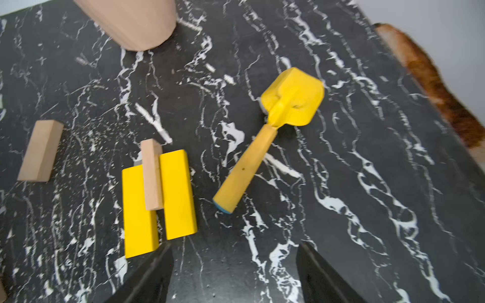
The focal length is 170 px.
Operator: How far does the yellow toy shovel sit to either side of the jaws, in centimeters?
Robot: right: 3 cm
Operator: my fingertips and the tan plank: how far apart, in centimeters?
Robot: 14 cm
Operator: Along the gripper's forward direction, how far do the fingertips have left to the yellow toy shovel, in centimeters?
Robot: 11 cm
